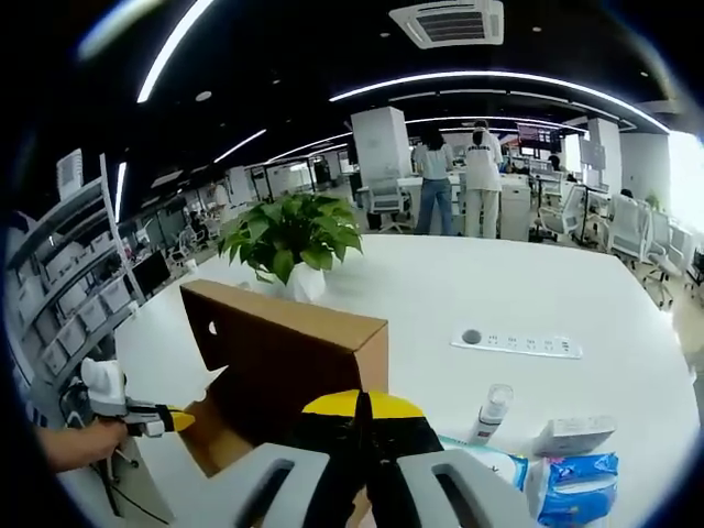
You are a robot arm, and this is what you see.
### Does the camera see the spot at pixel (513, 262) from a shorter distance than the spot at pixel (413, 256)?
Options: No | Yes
Yes

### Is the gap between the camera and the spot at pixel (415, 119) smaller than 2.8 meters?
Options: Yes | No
No

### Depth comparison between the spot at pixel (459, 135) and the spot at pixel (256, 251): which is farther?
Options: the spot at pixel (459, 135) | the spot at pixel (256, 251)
the spot at pixel (459, 135)

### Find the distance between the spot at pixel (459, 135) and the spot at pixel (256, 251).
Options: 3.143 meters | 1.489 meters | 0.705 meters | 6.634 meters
6.634 meters

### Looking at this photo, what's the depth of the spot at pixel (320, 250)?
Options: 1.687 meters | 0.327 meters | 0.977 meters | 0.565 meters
0.565 meters

